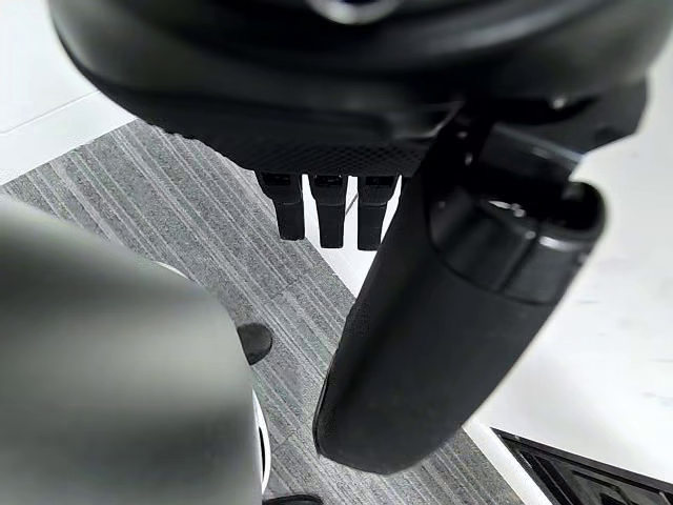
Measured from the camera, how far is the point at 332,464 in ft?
1.836

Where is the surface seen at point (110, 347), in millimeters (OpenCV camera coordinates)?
(-98, 32, 126)

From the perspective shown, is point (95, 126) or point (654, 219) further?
point (95, 126)

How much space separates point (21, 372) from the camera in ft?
0.319

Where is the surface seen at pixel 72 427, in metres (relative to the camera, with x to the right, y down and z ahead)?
(-0.088, 0.050, 0.097)

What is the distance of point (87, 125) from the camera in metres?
0.545

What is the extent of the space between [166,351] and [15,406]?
58 mm

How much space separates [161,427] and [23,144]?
2.111 feet

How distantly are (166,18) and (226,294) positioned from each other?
59.0 centimetres

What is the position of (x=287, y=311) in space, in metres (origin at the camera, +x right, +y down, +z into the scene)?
(-0.124, 0.084, 0.602)

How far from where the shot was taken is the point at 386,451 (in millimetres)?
65

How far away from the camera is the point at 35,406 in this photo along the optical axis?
93 millimetres

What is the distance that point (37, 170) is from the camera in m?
0.547

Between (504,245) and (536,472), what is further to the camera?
(536,472)

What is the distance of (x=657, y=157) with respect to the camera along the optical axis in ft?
0.505

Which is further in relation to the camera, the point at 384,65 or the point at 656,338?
the point at 656,338

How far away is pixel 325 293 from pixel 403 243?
1.940 ft

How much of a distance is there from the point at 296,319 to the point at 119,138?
484 millimetres

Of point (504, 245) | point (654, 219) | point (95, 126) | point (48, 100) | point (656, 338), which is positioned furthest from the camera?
point (95, 126)

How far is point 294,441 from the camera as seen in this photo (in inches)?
21.81

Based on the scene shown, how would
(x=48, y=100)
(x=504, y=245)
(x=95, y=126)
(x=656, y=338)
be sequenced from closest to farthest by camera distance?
(x=504, y=245) → (x=656, y=338) → (x=48, y=100) → (x=95, y=126)

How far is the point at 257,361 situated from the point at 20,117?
0.523m

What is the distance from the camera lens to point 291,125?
5.3 centimetres
